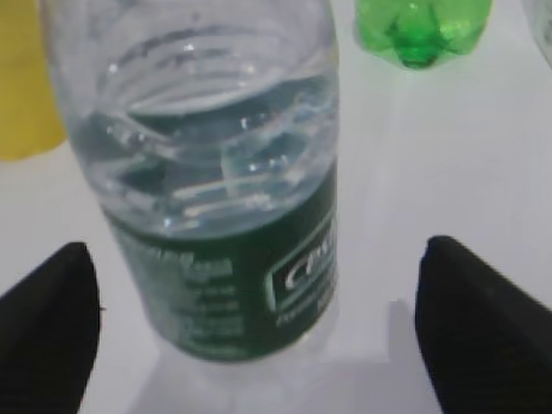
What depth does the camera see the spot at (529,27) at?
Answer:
26.3cm
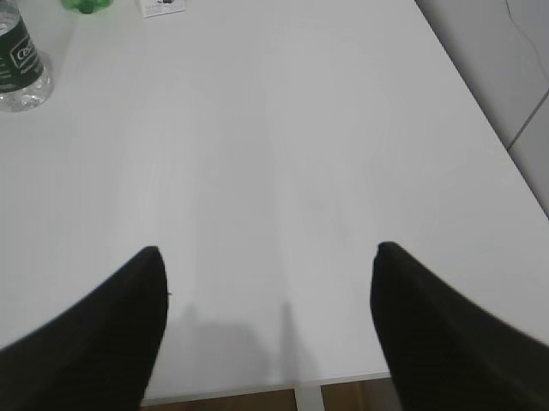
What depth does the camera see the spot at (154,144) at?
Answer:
36.8cm
